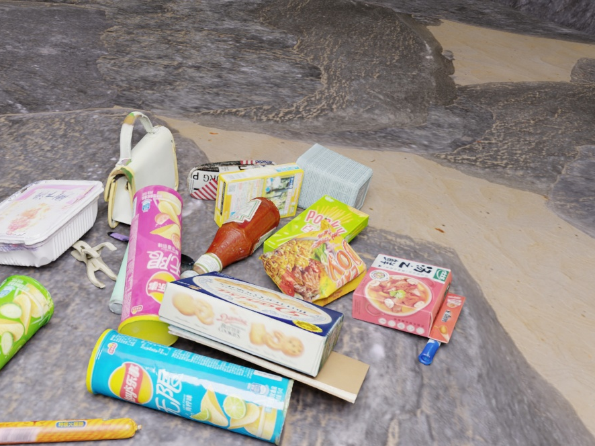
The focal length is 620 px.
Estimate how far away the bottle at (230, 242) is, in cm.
88.6
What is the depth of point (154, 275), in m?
0.742
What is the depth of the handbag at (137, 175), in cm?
93.5
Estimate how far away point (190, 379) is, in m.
0.621
